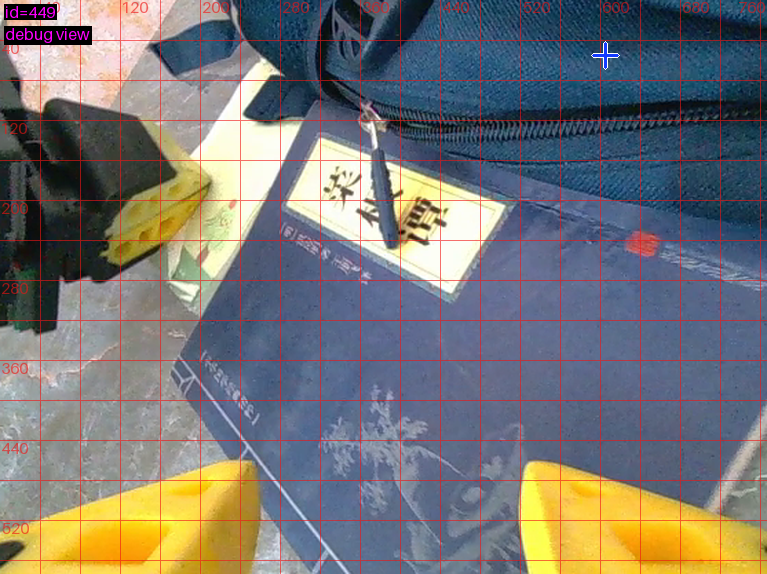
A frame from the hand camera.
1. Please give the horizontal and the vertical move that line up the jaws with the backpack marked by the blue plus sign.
right by 0.044 m, up by 0.067 m
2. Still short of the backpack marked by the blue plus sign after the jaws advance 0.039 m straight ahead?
yes
